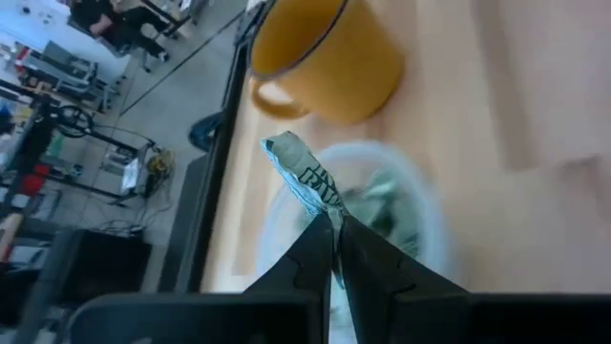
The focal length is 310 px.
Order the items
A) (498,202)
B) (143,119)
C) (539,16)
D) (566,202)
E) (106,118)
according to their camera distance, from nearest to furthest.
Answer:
1. (566,202)
2. (498,202)
3. (539,16)
4. (143,119)
5. (106,118)

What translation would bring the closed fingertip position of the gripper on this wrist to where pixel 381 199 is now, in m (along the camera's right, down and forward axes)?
(0.023, -0.008, 0.033)

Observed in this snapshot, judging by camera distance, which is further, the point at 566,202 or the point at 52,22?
the point at 52,22

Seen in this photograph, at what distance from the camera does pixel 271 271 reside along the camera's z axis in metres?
0.066

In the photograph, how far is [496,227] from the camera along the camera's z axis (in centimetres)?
18.1

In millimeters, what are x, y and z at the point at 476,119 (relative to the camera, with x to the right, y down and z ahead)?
(117, -38, 213)

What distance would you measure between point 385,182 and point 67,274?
2.591m

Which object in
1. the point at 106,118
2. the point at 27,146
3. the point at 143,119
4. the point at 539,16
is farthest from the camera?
the point at 106,118

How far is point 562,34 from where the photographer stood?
0.641 feet

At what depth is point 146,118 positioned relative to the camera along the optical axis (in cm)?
375.4

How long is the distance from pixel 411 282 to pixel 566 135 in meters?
0.176

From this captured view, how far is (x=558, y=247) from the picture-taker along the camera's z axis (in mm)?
159

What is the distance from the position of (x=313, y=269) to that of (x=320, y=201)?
33mm

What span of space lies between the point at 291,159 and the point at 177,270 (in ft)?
7.338

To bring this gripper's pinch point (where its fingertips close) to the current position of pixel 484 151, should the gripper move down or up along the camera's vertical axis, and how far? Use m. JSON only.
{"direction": "up", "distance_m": 0.035}

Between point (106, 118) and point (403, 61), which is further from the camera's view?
point (106, 118)

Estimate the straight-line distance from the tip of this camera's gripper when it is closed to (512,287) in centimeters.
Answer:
12.3

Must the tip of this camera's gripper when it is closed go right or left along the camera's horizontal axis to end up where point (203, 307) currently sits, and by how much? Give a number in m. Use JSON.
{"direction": "left", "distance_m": 0.022}

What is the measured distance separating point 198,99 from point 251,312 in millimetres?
3147

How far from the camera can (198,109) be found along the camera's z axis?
283.8 cm

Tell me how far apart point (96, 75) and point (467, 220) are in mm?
5456

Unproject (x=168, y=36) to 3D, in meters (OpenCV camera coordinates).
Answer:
(-1.839, -1.819, 4.038)

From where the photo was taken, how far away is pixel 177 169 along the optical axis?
8.704 ft

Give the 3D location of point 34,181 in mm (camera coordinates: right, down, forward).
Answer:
(-2389, 52, 2672)

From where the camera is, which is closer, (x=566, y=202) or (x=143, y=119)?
(x=566, y=202)

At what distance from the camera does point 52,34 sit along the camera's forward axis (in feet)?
13.095

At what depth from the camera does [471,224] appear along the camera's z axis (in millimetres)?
191
